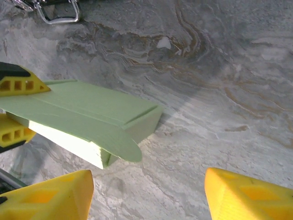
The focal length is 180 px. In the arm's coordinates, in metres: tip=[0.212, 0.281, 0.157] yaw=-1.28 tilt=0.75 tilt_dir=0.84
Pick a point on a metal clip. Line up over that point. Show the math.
Metal clip: pixel (57, 13)
Spot straight below the gripper: (199, 156)
Gap right in the image ≈ -0.257 m
Gap up in the image ≈ 0.279 m
Image right, in the arm's axes = (cos(yaw), sin(yaw)) = (cos(-1.28), sin(-1.28)) = (0.287, -0.958)
Image up, in the arm's axes = (-sin(yaw), cos(yaw)) = (0.958, 0.287)
Move = gap right * image right + gap up * image up = -0.257 * (0.287, -0.958) + 0.279 * (0.958, 0.287) = (0.194, 0.326) m
New position = tip + move = (0.212, 0.281) + (0.194, 0.326) = (0.406, 0.607) m
Distance to move = sqrt(0.194^2 + 0.326^2) = 0.379 m
Lined up to begin with (within 0.02 m)? 0.379 >= 0.02, so no
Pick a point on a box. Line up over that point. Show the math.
Box: pixel (87, 114)
Spot straight below the gripper: (199, 156)
Gap right in the image ≈ -0.073 m
Gap up in the image ≈ 0.044 m
Image right, in the arm's axes = (cos(yaw), sin(yaw)) = (cos(-1.28), sin(-1.28)) = (0.287, -0.958)
Image up, in the arm's axes = (-sin(yaw), cos(yaw)) = (0.958, 0.287)
Move = gap right * image right + gap up * image up = -0.073 * (0.287, -0.958) + 0.044 * (0.958, 0.287) = (0.021, 0.083) m
New position = tip + move = (0.212, 0.281) + (0.021, 0.083) = (0.233, 0.364) m
Distance to move = sqrt(0.021^2 + 0.083^2) = 0.086 m
Lined up to begin with (within 0.02 m)? 0.086 >= 0.02, so no
